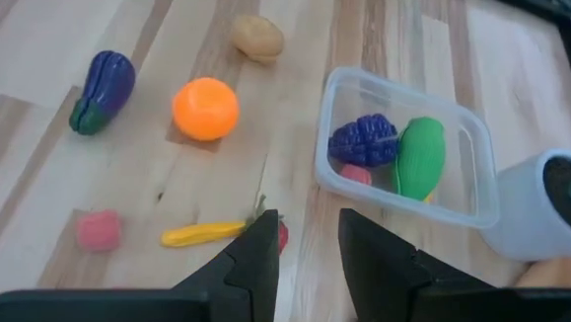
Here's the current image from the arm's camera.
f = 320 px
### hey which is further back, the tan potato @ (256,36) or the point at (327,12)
The point at (327,12)

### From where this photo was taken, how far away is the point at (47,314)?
3 centimetres

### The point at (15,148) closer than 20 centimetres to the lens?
No

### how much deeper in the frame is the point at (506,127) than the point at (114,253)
19 centimetres

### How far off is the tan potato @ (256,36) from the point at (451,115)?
21 centimetres

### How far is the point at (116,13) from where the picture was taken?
31 centimetres

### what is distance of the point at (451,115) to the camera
32 centimetres

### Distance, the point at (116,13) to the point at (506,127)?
47 centimetres

